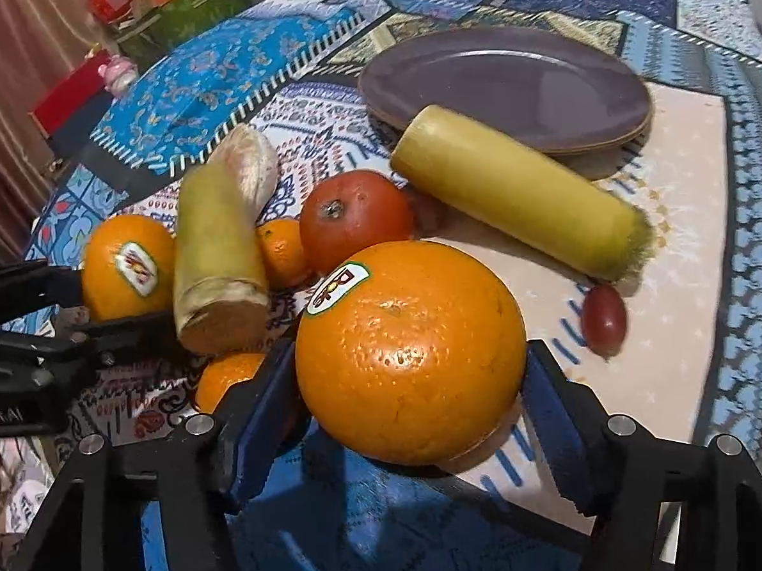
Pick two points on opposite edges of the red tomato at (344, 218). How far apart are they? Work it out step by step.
Physical size ≈ 4.6 cm
Edge pixels: (301, 237), (405, 193)
Apparent size = √((405 - 301)² + (237 - 193)²) = 113 px
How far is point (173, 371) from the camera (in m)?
0.15
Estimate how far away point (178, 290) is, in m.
0.12
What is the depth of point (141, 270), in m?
0.13
